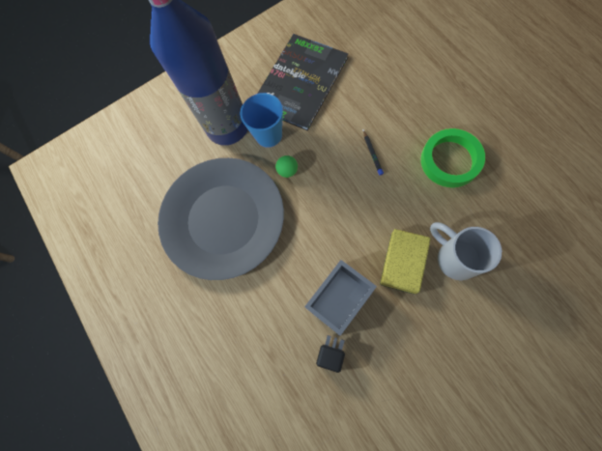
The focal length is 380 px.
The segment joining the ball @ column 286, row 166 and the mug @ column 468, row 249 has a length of 0.339 meters.
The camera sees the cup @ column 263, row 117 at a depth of 0.708 meters.
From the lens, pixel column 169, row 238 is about 0.666 meters away.
